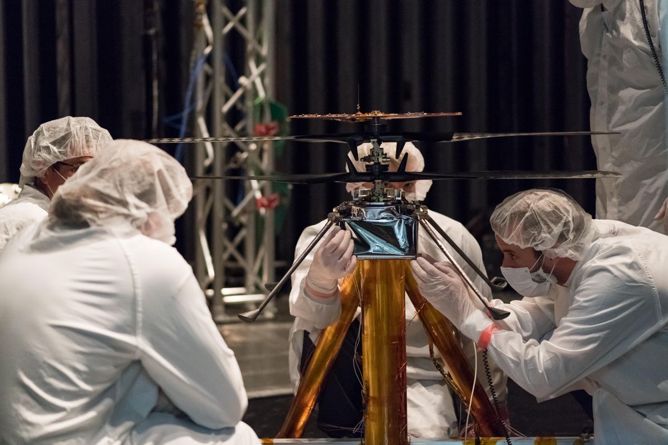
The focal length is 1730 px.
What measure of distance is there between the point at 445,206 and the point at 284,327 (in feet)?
5.88

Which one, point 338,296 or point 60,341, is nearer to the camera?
point 60,341

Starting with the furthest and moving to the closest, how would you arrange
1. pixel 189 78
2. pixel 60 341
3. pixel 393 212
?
pixel 189 78 > pixel 393 212 > pixel 60 341

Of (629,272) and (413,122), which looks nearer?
(629,272)

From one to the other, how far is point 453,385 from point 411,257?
1.99 ft

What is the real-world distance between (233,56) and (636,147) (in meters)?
4.56

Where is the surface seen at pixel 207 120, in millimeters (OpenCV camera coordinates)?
(-724, -581, 9867)

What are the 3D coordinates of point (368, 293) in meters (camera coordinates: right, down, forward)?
(0.08, 0.16, 3.93)

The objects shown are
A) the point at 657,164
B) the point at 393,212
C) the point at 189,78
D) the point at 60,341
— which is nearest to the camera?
the point at 60,341

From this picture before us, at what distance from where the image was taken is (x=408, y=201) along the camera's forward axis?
398cm

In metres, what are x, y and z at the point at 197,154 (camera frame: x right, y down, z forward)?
(-0.73, -0.36, 9.20)

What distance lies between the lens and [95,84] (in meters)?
8.98

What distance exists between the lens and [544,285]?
160 inches

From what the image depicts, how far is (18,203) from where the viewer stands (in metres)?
4.49

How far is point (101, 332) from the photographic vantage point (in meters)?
2.83

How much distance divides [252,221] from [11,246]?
6.46 meters

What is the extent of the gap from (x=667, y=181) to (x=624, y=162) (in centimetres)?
22

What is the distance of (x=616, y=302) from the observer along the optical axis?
12.3 feet

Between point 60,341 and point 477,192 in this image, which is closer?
point 60,341

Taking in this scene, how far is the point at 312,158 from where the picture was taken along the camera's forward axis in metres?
10.4

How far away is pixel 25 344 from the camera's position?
2812 mm

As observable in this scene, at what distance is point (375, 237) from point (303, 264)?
4.22 feet

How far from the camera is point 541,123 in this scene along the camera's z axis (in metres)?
10.4
